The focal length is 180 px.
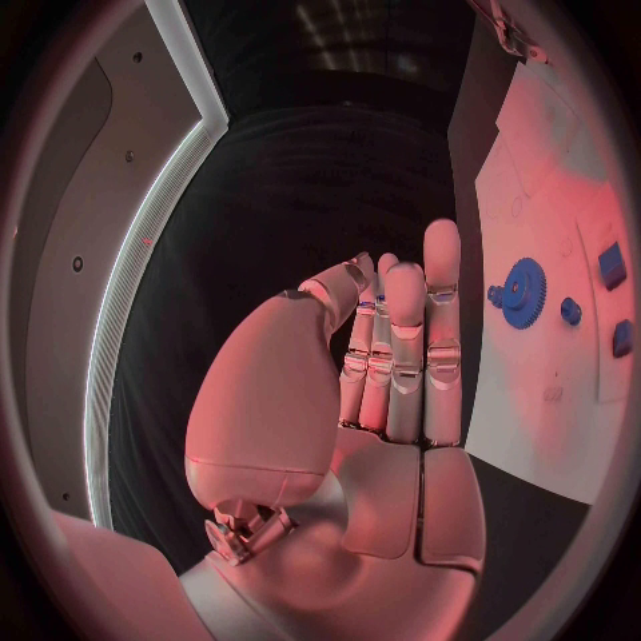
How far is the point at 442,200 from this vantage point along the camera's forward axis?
557 mm

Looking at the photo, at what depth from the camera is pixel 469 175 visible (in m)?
0.265

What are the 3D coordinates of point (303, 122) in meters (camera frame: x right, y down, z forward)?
(-0.119, -0.979, 0.862)

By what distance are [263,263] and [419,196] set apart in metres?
0.642

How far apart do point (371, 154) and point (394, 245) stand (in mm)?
412

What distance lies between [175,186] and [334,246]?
1365mm

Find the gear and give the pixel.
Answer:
(518,293)

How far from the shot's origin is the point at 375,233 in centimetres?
59.5

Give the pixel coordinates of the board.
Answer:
(548, 402)

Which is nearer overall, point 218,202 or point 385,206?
point 385,206

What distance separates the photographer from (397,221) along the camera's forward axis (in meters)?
0.586

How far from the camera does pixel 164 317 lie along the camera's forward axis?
29.81 inches

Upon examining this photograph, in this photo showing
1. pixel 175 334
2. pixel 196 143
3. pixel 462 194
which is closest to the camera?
pixel 462 194

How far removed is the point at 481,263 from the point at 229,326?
0.749m

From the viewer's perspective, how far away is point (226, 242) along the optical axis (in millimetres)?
757

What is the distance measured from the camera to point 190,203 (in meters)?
0.968

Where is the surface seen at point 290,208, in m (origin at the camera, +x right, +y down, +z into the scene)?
(-0.138, -0.379, 0.707)

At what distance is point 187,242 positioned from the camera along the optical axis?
2.787 feet

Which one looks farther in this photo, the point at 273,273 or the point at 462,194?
the point at 273,273
